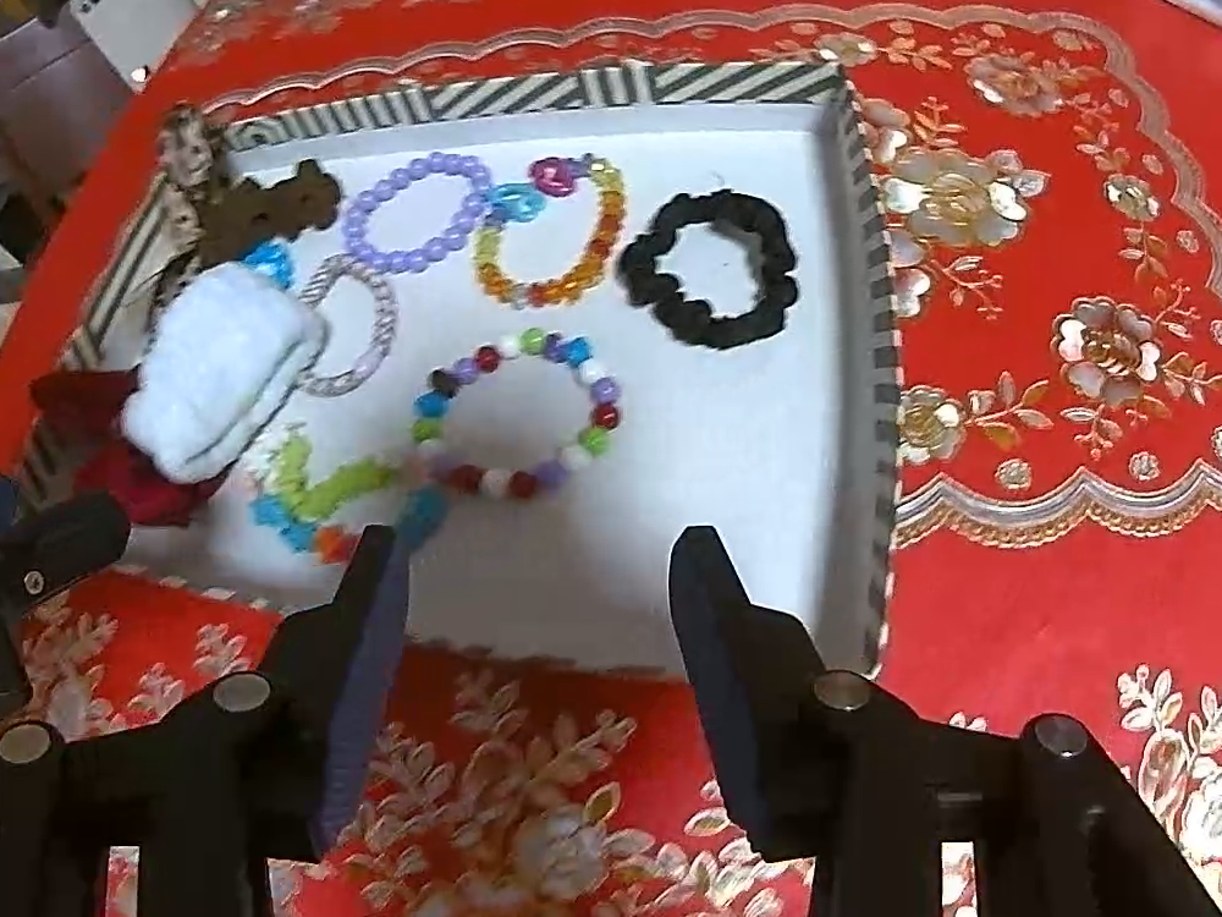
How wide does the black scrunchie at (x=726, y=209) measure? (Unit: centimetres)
I'd estimate 6.0 centimetres.

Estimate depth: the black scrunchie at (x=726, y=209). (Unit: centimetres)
Its depth is about 26.7 centimetres.

